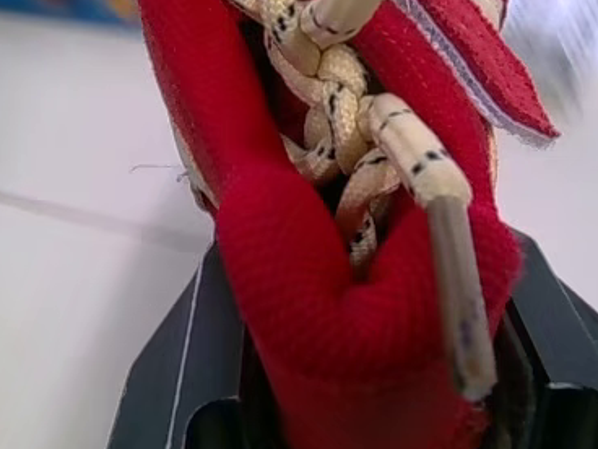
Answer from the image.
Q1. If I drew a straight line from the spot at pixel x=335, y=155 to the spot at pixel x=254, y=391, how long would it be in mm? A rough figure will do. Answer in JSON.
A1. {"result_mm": 26}

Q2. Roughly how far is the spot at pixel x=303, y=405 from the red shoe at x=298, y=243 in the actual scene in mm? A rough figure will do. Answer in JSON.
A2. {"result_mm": 16}

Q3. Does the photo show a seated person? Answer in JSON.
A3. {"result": false}

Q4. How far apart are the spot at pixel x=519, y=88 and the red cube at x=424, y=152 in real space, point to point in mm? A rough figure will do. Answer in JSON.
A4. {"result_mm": null}

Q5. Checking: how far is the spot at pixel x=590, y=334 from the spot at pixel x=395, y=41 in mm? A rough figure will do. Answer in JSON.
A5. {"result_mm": 38}

